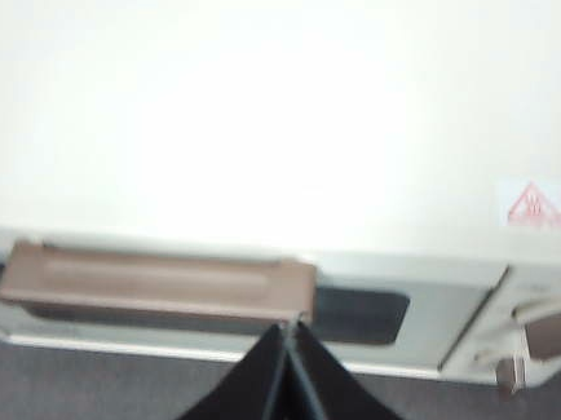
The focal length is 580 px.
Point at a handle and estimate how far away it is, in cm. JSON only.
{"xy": [44, 277], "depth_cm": 24.6}
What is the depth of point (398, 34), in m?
0.291
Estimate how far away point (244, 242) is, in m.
0.239
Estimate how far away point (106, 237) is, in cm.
24.3
